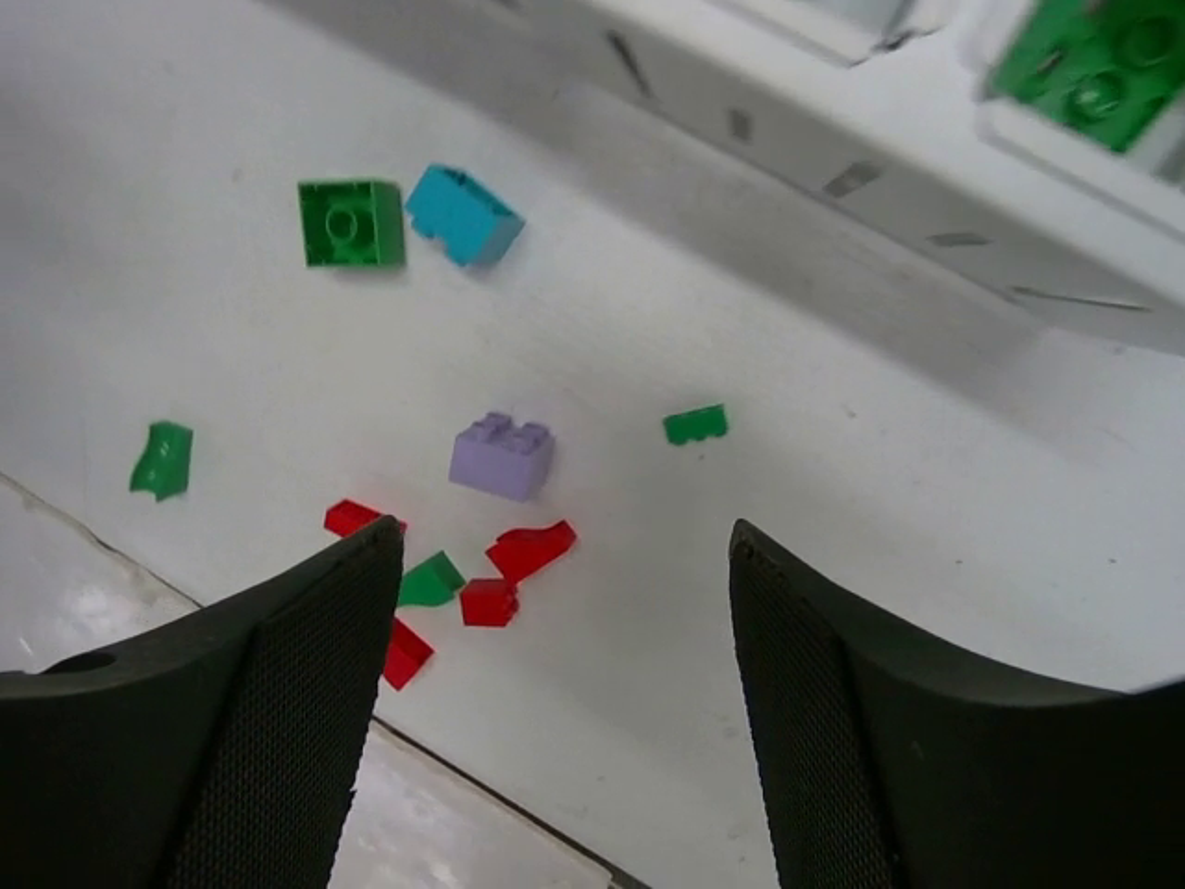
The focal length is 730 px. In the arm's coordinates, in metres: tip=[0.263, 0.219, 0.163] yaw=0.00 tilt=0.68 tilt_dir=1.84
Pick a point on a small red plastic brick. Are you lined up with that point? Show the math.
Small red plastic brick: pixel (524, 550)
Going straight down, the gripper lands at: (656, 413)
Offset right in the picture ≈ -0.052 m
Offset up in the picture ≈ -0.059 m
Picture right, in the arm's axes = (cos(yaw), sin(yaw)) = (cos(0.00), sin(0.00)) = (1.000, 0.000)
Picture up, in the arm's axes = (-sin(yaw), cos(yaw)) = (0.000, 1.000)
Move = offset right × picture right + offset up × picture up = -0.052 × (1.000, 0.000) + (-0.059) × (0.000, 1.000) = (-0.052, -0.059) m
Target = tip + move = (0.263, 0.219) + (-0.052, -0.059) = (0.211, 0.160) m
Distance to move = √((-0.052)² + (-0.059)²) = 0.079 m
Lined up (within 0.02 m)? 0.079 ≥ 0.02, so no
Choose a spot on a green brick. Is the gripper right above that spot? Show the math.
Green brick: pixel (352, 221)
Going straight down, the gripper lands at: (656, 413)
Offset right in the picture ≈ -0.118 m
Offset up in the picture ≈ 0.073 m
Picture right, in the arm's axes = (cos(yaw), sin(yaw)) = (cos(0.00), sin(0.00)) = (1.000, 0.000)
Picture up, in the arm's axes = (-sin(yaw), cos(yaw)) = (0.000, 1.000)
Move = offset right × picture right + offset up × picture up = -0.118 × (1.000, 0.000) + 0.073 × (0.000, 1.000) = (-0.118, 0.073) m
Target = tip + move = (0.263, 0.219) + (-0.118, 0.073) = (0.145, 0.292) m
Distance to move = √((-0.118)² + 0.073²) = 0.139 m
Lined up (within 0.02 m)? 0.139 ≥ 0.02, so no
